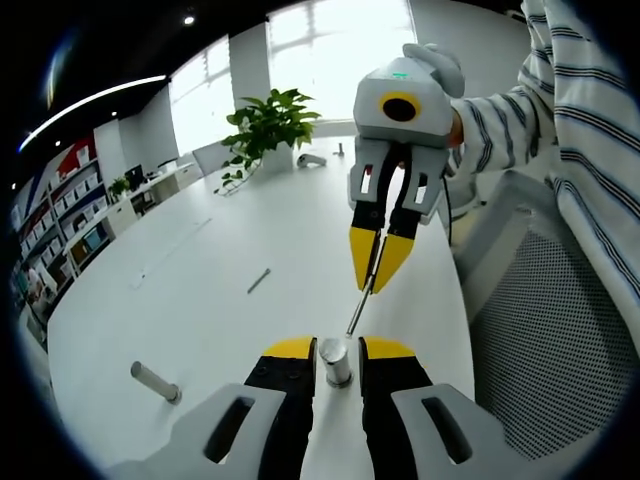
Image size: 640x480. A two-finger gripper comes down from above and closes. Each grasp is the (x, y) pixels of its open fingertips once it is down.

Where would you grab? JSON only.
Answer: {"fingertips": [[311, 370], [361, 360]]}

